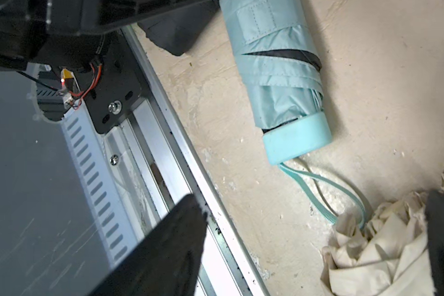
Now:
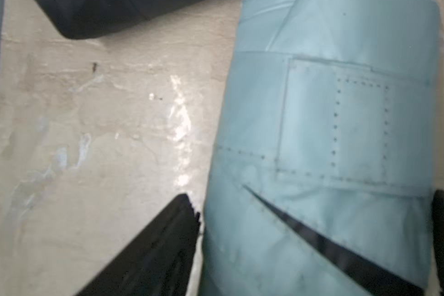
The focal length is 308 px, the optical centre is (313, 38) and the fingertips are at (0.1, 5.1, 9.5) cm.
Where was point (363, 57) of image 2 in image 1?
out of view
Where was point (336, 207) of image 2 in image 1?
[267, 41]
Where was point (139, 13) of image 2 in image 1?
[194, 33]
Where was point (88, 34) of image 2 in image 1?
[182, 50]
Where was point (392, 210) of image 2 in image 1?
[283, 33]
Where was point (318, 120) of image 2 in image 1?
[251, 22]
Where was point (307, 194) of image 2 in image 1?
[257, 43]
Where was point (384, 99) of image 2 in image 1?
[267, 4]
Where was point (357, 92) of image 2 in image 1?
[258, 7]
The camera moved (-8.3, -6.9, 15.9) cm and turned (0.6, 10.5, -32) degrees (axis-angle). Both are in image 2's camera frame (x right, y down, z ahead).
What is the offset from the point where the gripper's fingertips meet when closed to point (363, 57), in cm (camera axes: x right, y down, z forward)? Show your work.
Match in image 1: out of view, so can't triangulate
Estimated depth: about 9.0 cm
Right of the camera = (x - centre x) * depth / focal length = (363 - 313) * 9.0 / 308 = 1.5 cm
Down from the camera = (y - centre y) * depth / focal length = (57 - 38) * 9.0 / 308 = 0.6 cm
Offset = (right, down, depth) - fingertips = (1.5, 0.6, 9.0) - (0.1, 5.1, 9.5) = (1.4, -4.5, -0.5) cm
Between the fingers? no
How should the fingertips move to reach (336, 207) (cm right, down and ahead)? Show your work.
Match in image 1: (267, 41)
Lens distortion: small
Corrected for the turn = (267, 41) rotated by (-0.6, -10.5, 32) degrees = (215, 2)
Disparity in y = 2 - 207 = -205 px
Pixels from centre = 2 - 38 = -36 px
Depth = (focal length * move down - pixels from centre * move ahead) / disparity = (308 * (-6.9) - (-36) * 15.9) / (-205) = (-2125.2 - (-572.4)) / (-205) = -1552.8 / (-205) = 7.6 cm
Right of the camera: about 0.6 cm
Down from the camera: about 3.9 cm
Offset = (right, down, depth) - fingertips = (0.6, 3.9, 7.6) - (0.1, 5.1, 9.5) = (0.5, -1.2, -1.9) cm
Between the fingers? no
